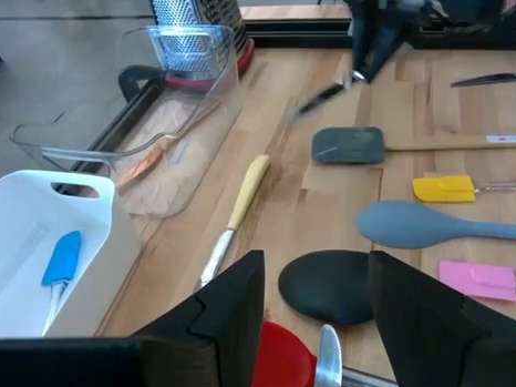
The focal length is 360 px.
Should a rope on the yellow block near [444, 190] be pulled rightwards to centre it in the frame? no
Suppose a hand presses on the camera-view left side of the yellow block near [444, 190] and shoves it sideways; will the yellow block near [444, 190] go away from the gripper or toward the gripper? away from the gripper
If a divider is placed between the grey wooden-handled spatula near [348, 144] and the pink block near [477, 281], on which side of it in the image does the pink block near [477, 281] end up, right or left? right
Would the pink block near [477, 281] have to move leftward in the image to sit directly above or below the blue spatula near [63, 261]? yes
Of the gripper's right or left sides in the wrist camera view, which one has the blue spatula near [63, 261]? left
